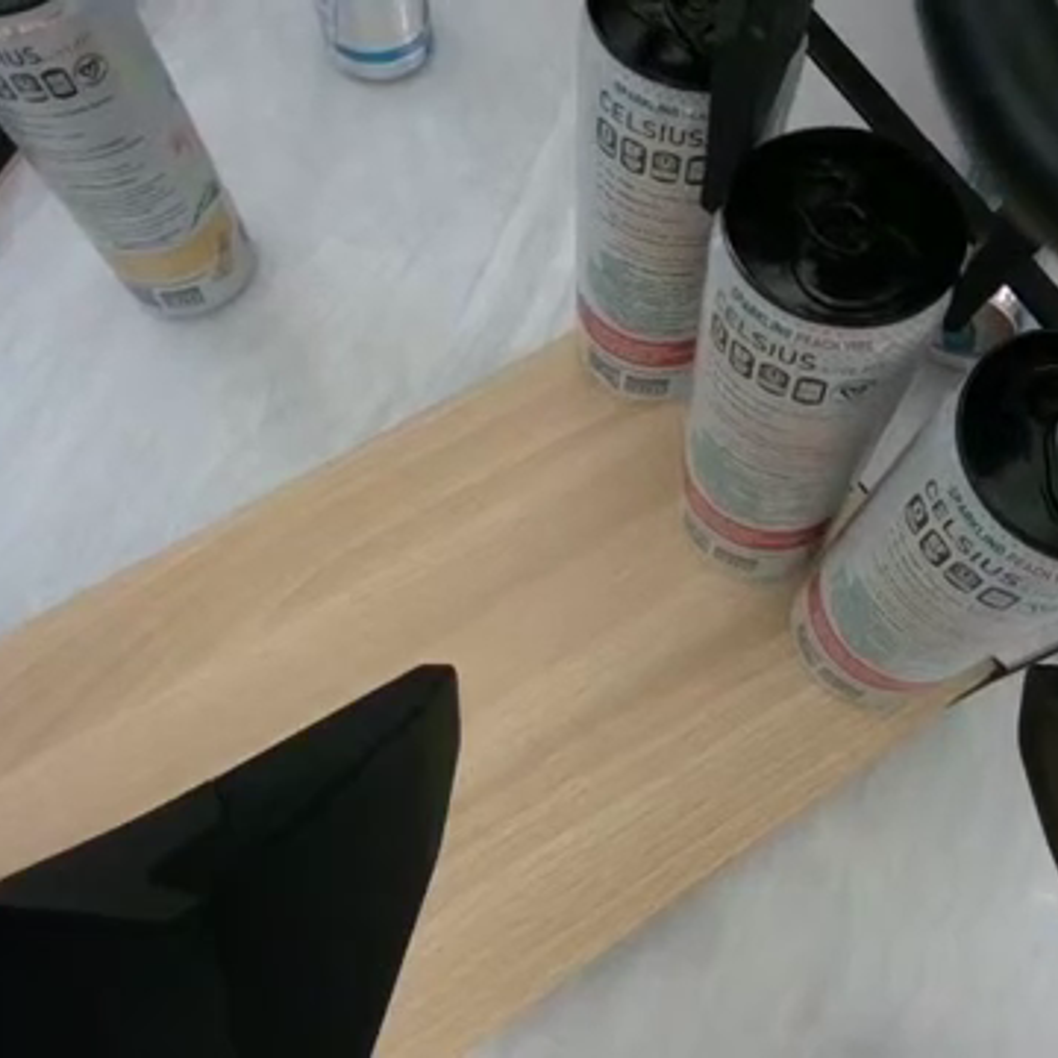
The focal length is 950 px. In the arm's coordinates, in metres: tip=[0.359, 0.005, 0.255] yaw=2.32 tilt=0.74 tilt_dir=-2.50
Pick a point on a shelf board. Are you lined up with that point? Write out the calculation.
Shelf board: pixel (609, 595)
Where the gripper would land if lowered straight down: (616, 847)
Gap right in the image: about -0.003 m
Gap up in the image: about 0.085 m
Image right, in the arm's axes = (cos(yaw), sin(yaw)) = (cos(2.32), sin(2.32)) = (-0.681, 0.732)
Image up, in the arm's axes = (-sin(yaw), cos(yaw)) = (-0.732, -0.681)
Move = gap right * image right + gap up * image up = -0.003 * (-0.681, 0.732) + 0.085 * (-0.732, -0.681) = (-0.060, -0.060) m
Goal = tip + move = (0.359, 0.005) + (-0.060, -0.060) = (0.299, -0.055) m
Length of the move = sqrt((-0.060)^2 + (-0.060)^2) = 0.085 m
Lined up (within 0.02 m)? 0.085 >= 0.02, so no
